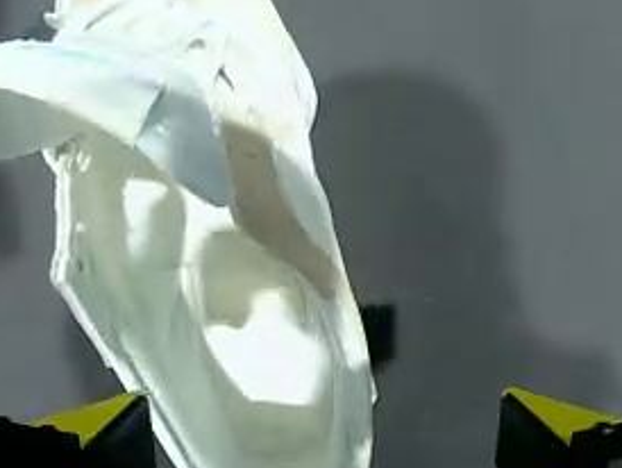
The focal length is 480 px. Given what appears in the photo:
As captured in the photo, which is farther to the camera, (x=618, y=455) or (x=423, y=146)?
(x=423, y=146)

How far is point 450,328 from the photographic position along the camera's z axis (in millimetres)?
244

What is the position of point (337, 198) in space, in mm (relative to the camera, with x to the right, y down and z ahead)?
(13, -18, 238)

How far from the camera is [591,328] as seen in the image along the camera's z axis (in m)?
0.248

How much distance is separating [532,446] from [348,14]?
0.720ft

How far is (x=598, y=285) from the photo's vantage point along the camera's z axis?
0.811ft

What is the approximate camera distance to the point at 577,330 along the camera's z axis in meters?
0.248

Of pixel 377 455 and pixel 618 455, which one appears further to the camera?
pixel 377 455

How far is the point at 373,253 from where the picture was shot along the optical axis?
0.789 feet

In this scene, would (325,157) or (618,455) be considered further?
(325,157)

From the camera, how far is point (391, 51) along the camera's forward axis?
236mm

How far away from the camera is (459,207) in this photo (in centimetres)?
24.2

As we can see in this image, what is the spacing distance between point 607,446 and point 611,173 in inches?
9.12

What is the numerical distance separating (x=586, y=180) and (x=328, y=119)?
0.153 meters

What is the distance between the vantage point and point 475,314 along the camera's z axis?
24.4cm

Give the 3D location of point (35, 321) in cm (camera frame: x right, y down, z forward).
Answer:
(-15.4, 4.9, 23.4)

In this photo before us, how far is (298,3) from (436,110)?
3.62 inches

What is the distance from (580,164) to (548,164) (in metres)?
0.022

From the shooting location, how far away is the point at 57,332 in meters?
0.235

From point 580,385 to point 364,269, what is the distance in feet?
0.510

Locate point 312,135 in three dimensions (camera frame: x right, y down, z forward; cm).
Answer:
(0.0, -4.9, 23.7)
